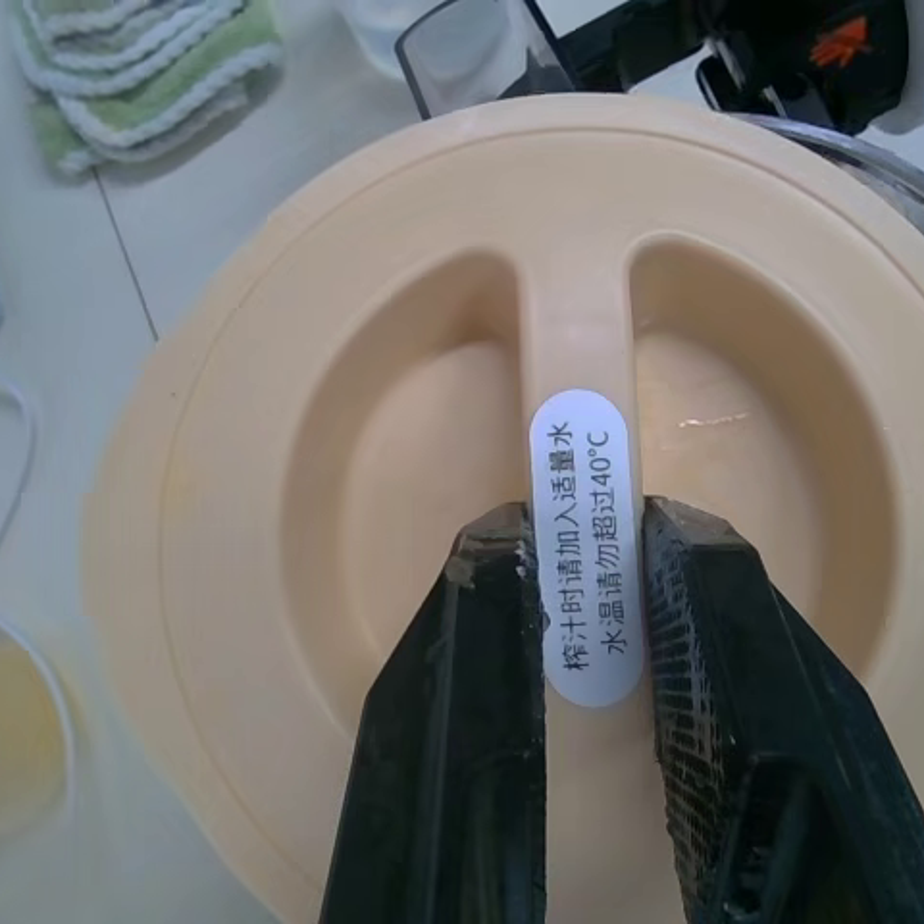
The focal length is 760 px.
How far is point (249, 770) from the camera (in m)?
0.101
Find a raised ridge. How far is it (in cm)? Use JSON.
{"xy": [576, 326], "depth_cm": 10.6}
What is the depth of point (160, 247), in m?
0.382
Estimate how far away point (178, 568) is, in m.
0.105
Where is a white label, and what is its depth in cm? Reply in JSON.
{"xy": [580, 557], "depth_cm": 9.9}
